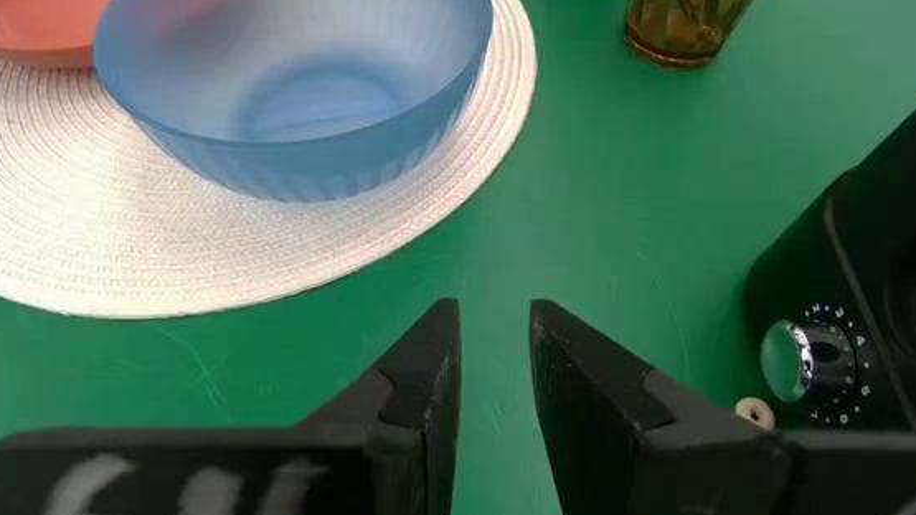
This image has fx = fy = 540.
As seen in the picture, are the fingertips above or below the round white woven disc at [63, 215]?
below

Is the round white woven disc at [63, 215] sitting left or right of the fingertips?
left

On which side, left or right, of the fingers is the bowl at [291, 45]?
left

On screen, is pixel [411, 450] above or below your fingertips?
below

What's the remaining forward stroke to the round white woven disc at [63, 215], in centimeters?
14.6

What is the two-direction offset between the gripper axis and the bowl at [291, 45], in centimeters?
left by 10.0; up by 4.8

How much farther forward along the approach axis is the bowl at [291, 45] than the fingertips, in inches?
9.3

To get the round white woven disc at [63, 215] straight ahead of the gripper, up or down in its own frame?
down

